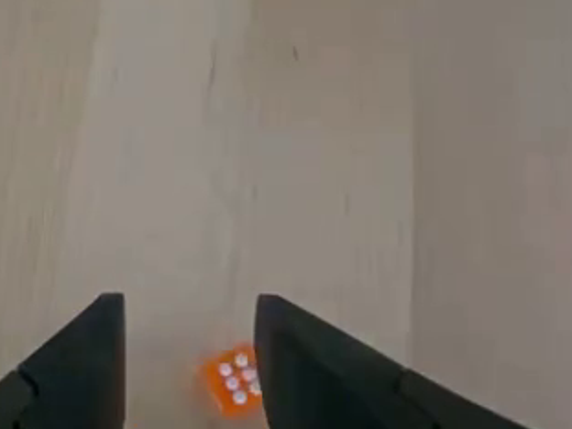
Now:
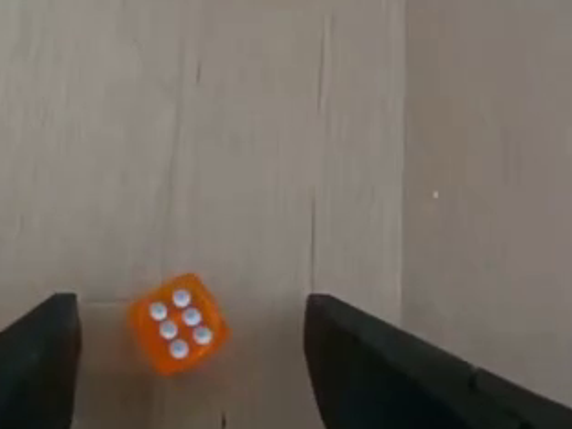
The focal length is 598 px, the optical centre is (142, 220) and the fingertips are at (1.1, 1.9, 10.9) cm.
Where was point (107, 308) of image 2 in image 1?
[186, 366]
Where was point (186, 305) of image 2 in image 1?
[245, 365]
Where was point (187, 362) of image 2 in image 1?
[246, 408]
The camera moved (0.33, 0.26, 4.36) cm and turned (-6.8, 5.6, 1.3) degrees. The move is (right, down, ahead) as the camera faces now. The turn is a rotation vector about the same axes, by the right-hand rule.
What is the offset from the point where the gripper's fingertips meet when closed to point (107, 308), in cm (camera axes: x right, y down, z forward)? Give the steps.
Match in image 1: (186, 366)
Lens distortion: small
Corrected for the turn = (186, 366) rotated by (6.8, -5.6, -1.3) degrees = (130, 292)
Disparity in x = 130 - 107 = 23 px
Pixels from centre = 130 - 142 = -12 px
Depth = (focal length * move right - pixels from centre * move ahead) / disparity = (598 * 0.33 - (-12) * 4.36) / 23 = (197.34 - (-52.32)) / 23 = 249.66 / 23 = 10.9 cm
Right of the camera = (x - centre x) * depth / focal length = (107 - 142) * 10.9 / 598 = -0.6 cm
Down from the camera = (y - centre y) * depth / focal length = (308 - 220) * 10.9 / 598 = 1.6 cm
Offset = (right, down, depth) - fingertips = (-0.6, 1.6, 10.9) - (1.1, 1.9, 10.9) = (-1.7, -0.3, 0.0) cm
Between the fingers? yes
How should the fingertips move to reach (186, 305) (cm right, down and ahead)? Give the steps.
Match in image 1: (245, 365)
Lens distortion: small
Corrected for the turn = (245, 365) rotated by (6.8, -5.6, -1.3) degrees = (186, 289)
Disparity in y = 289 - 305 = -16 px
Pixels from centre = 289 - 220 = 69 px
Depth = (focal length * move down - pixels from centre * move ahead) / disparity = (598 * 0.26 - 69 * 4.36) / (-16) = (155.48 - 300.84) / (-16) = -145.36 / (-16) = 9.1 cm
Right of the camera = (x - centre x) * depth / focal length = (186 - 142) * 9.1 / 598 = 0.7 cm
Down from the camera = (y - centre y) * depth / focal length = (305 - 220) * 9.1 / 598 = 1.3 cm
Offset = (right, down, depth) - fingertips = (0.7, 1.3, 9.1) - (1.1, 1.9, 10.9) = (-0.4, -0.6, -1.8) cm
Between the fingers? maybe
